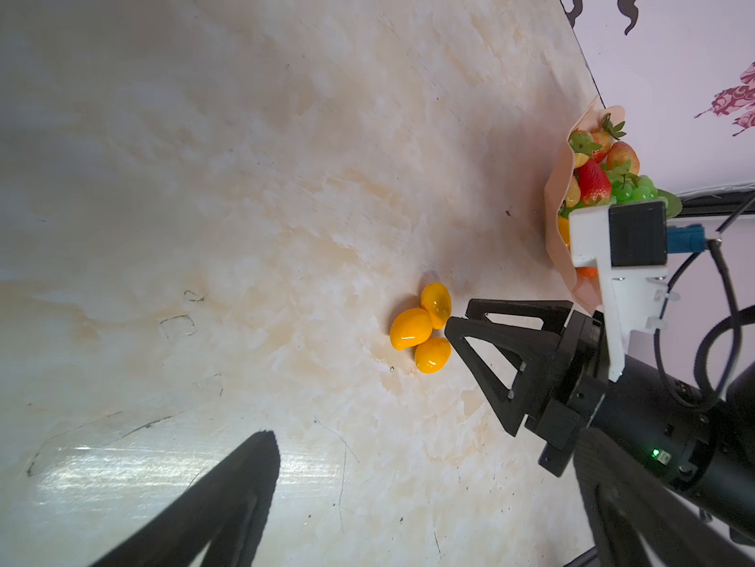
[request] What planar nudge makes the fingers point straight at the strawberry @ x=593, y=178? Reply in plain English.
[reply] To center the strawberry @ x=593, y=178 on the tool axis, the gripper moves 20 cm right and 1 cm up.
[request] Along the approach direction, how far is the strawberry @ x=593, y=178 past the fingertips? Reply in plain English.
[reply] The strawberry @ x=593, y=178 lies ahead of the gripper tips, along the gripper axis, by 32 cm.
